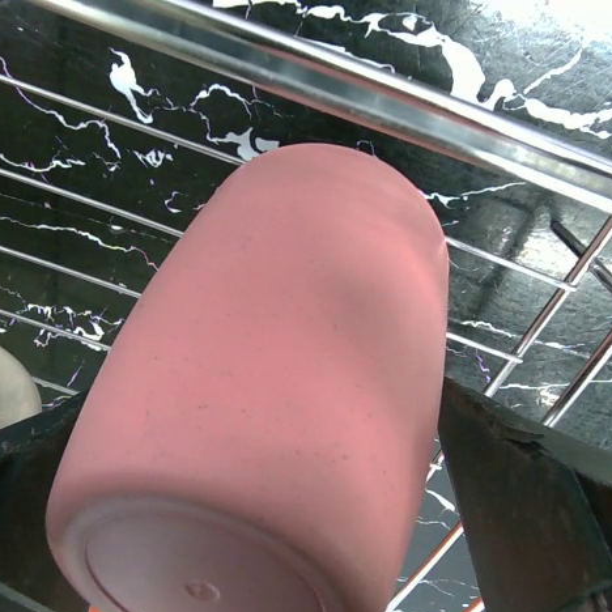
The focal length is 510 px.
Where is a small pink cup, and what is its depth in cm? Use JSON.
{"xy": [238, 489], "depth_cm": 6.7}
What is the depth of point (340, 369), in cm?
8.2
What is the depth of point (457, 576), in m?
0.279
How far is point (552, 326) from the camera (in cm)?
18.7
